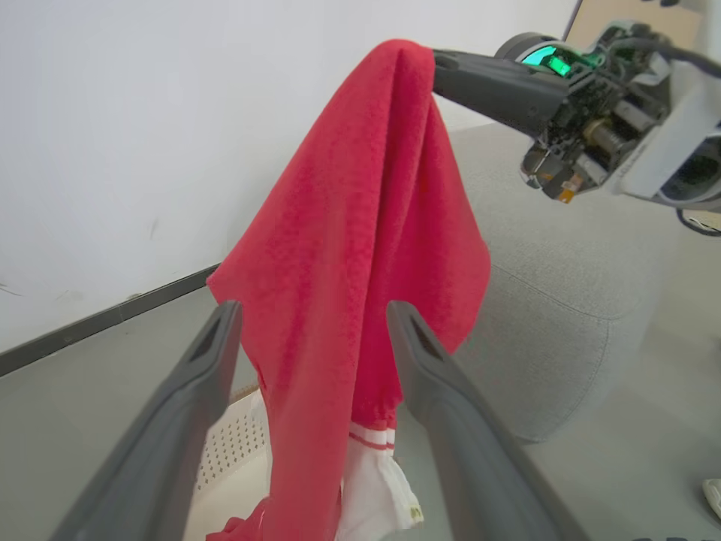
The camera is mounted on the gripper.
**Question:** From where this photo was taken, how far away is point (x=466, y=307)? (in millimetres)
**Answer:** Point (x=466, y=307) sits about 190 mm away.

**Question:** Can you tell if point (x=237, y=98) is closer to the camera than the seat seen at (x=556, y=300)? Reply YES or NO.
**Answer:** NO.

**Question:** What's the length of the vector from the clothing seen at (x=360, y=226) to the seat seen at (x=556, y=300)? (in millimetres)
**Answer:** 404 mm or so.

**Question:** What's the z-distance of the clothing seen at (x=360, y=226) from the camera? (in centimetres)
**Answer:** 15.3 cm, roughly.

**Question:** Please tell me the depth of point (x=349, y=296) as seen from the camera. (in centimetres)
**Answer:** Close to 15.0 cm.

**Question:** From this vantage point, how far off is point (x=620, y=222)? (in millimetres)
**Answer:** Maybe 597 mm.

